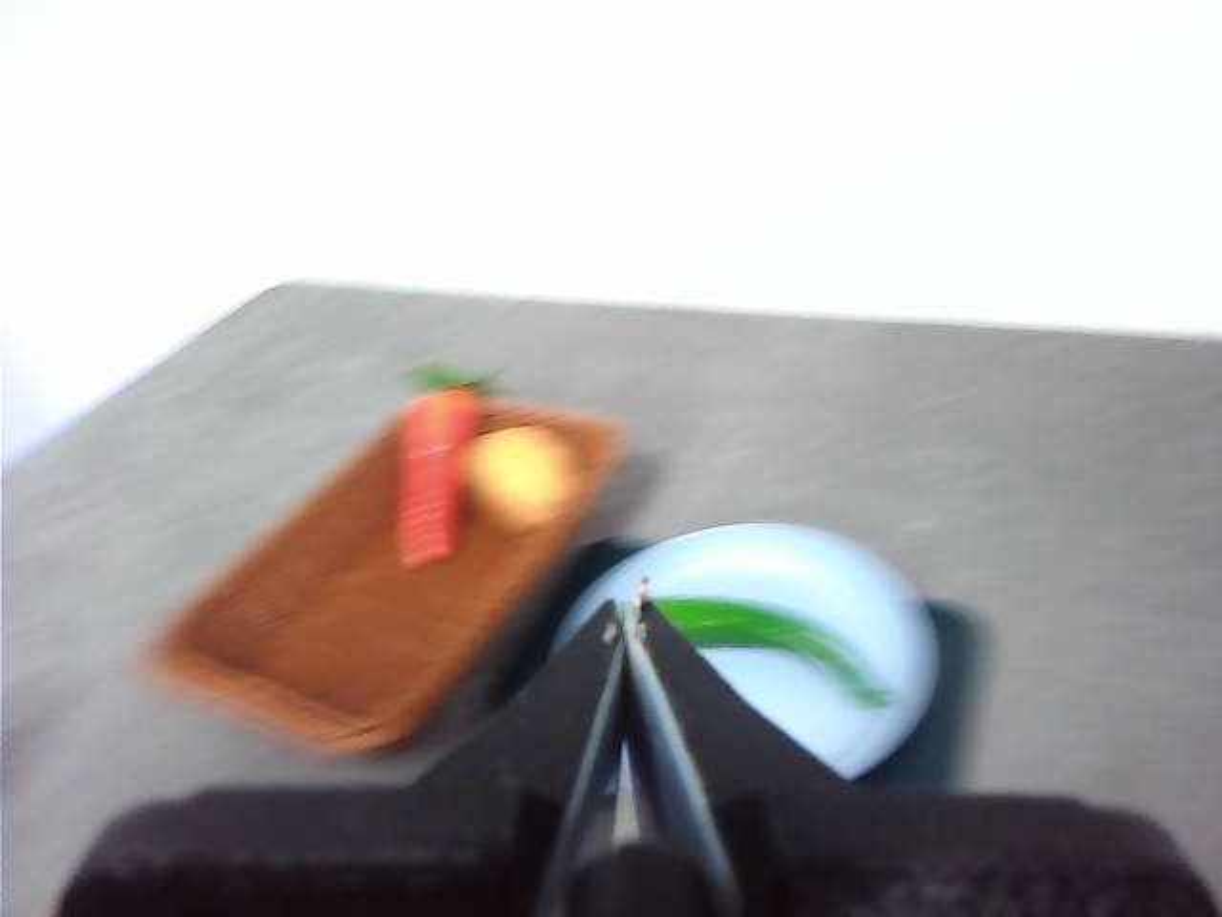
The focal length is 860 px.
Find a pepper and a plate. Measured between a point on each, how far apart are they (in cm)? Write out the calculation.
Pepper: pixel (772, 631), depth ≈ 49.2 cm
Plate: pixel (871, 660), depth ≈ 48.3 cm
Gap across the image ≈ 5.5 cm
Depth gap = 49.2 − 48.3 = 0.9 cm
Total distance = √(gap across the image² + depth gap²) = √(5.5² + 0.9²) = 5.6 cm
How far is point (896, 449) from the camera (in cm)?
63.5
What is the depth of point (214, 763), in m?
0.515
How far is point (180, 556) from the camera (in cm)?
67.4
